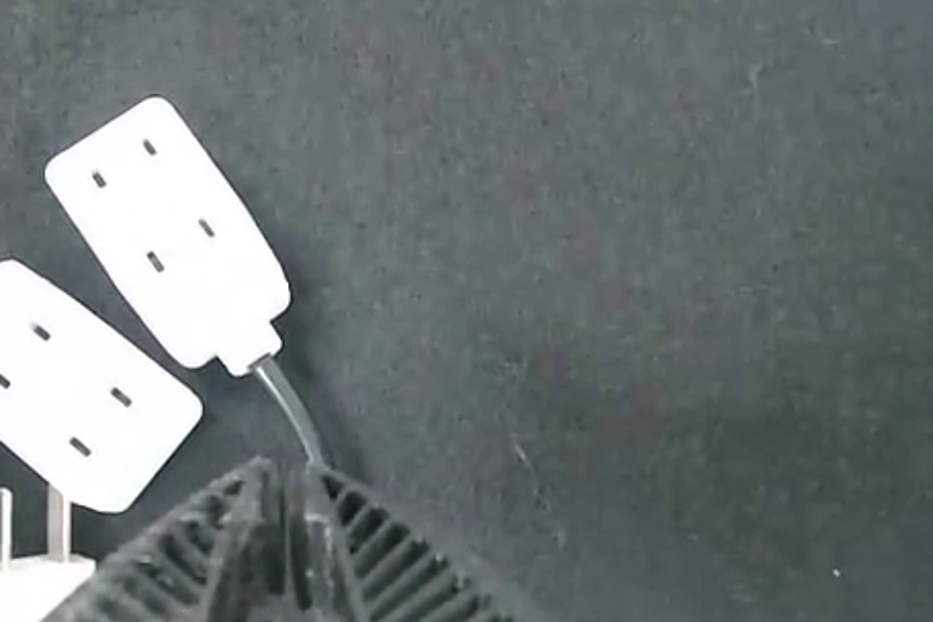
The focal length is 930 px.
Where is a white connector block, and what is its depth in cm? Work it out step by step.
Pixel: (140, 187)
Opposite edges: (101, 128), (257, 359)
Apparent size = sqrt((257 - 101)**2 + (359 - 128)**2) = 279 px
Physical size ~ 5.5 cm
Distance from the camera = focal length * physical size / apparent size = 930 * 5.5 / 279 = 18.3 cm
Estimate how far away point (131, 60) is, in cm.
20.7
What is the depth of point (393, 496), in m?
0.18
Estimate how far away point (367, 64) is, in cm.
20.3
